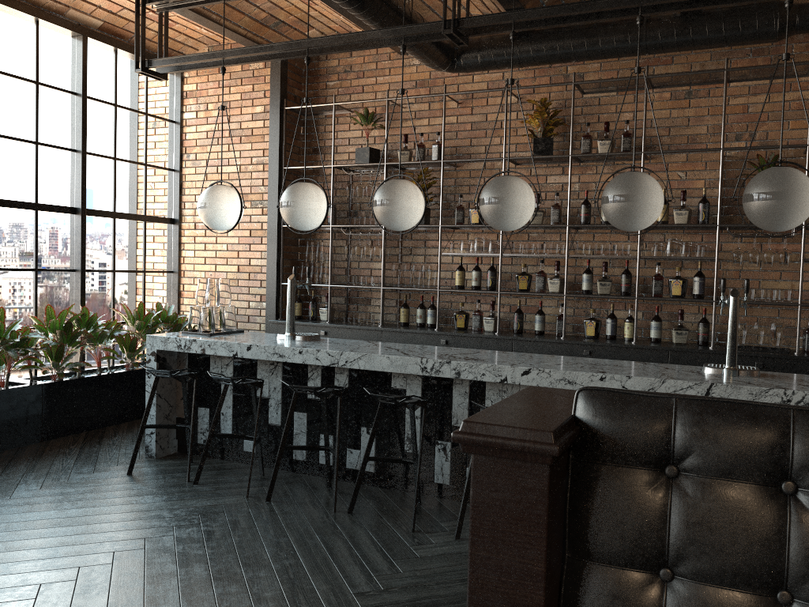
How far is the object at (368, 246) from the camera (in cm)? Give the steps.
Edges: (370, 233), (368, 259)
Actual span ≈ 25.0 cm
Apparent span = √((370 − 368)² + (259 − 233)²) = 26 px
Focal length ≈ 700 px
Distance = focal length × actual span ÷ apparent span = 700 × 25.0 ÷ 26 = 673.1 cm
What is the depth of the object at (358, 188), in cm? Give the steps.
Edges: (358, 179), (358, 200)
Actual span ≈ 21.1 cm
Apparent span = 200 − 179 = 21 px
Distance = focal length × actual span ÷ apparent span = 700 × 21.1 ÷ 21 = 703.3 cm
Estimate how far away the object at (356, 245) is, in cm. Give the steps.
Edges: (355, 234), (355, 259)
Actual span ≈ 24.3 cm
Apparent span = 259 − 234 = 25 px
Distance = focal length × actual span ÷ apparent span = 700 × 24.3 ÷ 25 = 680.4 cm
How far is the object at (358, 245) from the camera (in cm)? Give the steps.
Edges: (359, 232), (359, 258)
Actual span ≈ 25.1 cm
Apparent span = 258 − 232 = 26 px
Distance = focal length × actual span ÷ apparent span = 700 × 25.1 ÷ 26 = 675.8 cm
